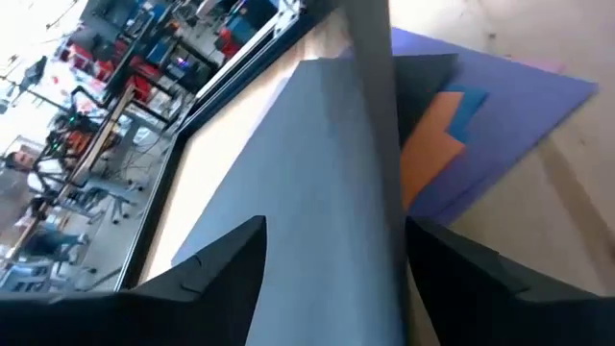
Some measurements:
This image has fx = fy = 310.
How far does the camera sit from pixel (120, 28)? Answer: 3210 millimeters
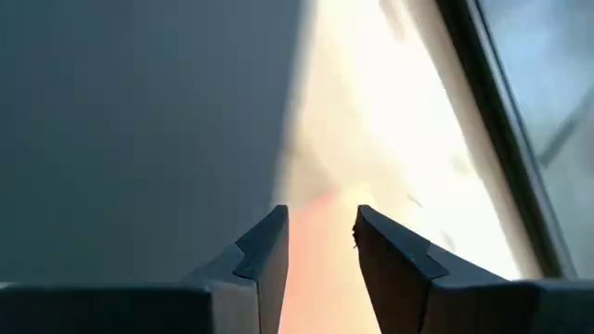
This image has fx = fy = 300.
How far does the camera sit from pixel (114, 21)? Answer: 129 millimeters
